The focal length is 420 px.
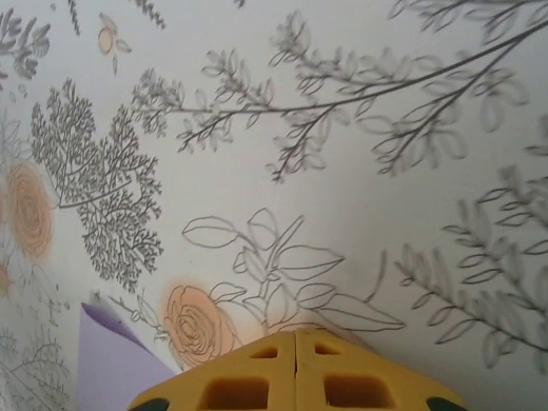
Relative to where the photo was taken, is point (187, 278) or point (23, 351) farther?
point (23, 351)

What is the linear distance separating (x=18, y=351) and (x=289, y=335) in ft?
0.60

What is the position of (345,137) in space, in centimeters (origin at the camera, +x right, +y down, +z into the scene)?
(1.4, -1.3, 8.1)

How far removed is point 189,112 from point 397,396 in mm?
81

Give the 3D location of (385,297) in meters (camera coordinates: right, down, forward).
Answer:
(0.022, 0.018, 0.081)

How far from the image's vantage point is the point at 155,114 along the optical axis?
4.60 inches

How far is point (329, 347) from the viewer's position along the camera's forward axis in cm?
8.2

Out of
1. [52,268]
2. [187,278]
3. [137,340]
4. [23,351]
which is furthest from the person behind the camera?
[23,351]

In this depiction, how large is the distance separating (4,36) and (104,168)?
8.3 cm

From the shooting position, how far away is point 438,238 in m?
0.07

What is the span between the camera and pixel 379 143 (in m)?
0.08

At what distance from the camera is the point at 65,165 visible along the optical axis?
0.502 ft

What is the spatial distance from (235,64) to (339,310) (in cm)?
6.0

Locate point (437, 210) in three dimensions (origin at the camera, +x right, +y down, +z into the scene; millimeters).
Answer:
(29, 1, 72)

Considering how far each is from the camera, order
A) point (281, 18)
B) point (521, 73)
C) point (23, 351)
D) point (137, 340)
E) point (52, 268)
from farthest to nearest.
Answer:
point (23, 351) → point (52, 268) → point (137, 340) → point (281, 18) → point (521, 73)

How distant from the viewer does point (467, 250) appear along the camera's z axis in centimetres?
7.0

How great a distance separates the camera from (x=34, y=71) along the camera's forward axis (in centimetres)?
15.8

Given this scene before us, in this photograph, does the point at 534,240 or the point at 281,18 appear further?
the point at 281,18

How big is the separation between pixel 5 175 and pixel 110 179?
0.08 meters

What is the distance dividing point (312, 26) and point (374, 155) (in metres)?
0.03

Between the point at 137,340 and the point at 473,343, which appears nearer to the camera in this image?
the point at 473,343

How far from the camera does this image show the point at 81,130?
143 mm

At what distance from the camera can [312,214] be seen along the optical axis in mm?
89
